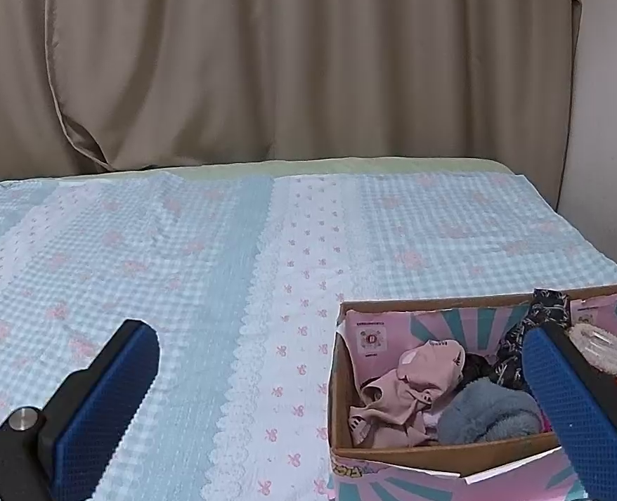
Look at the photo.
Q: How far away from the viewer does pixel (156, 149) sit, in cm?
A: 103.9
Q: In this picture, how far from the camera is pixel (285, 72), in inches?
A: 39.1
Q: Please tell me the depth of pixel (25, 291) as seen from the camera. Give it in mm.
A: 597
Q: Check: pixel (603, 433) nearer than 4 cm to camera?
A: no
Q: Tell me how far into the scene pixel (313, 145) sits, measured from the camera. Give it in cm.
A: 108.8
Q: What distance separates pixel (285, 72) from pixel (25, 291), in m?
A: 0.762
